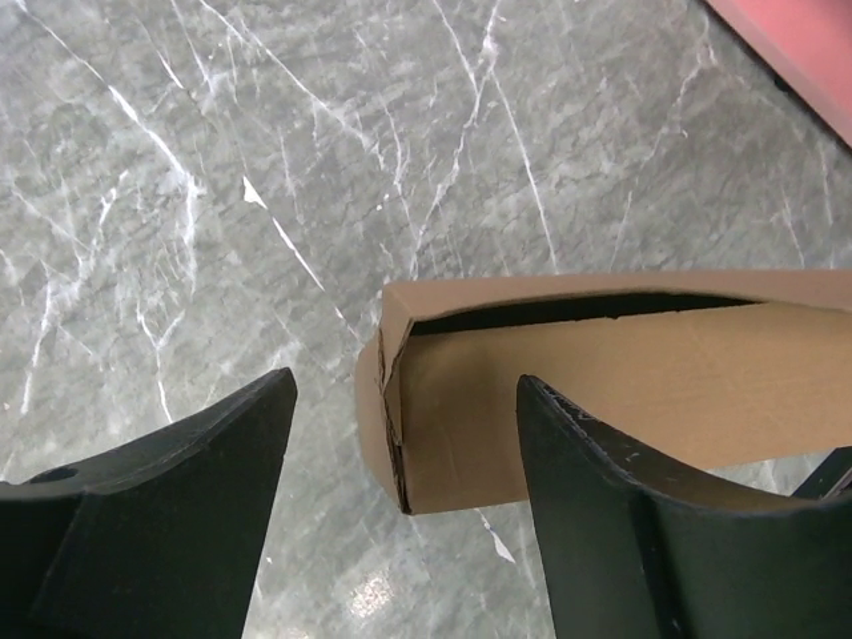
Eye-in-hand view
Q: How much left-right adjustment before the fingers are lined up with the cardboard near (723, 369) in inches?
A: For the fingers to line up with the cardboard near (723, 369), the hand should shift 4.7 inches to the right.
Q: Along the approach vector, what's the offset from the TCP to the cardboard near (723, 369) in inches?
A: Looking down the gripper's axis, the fingertips are behind the cardboard near (723, 369) by 1.2 inches.
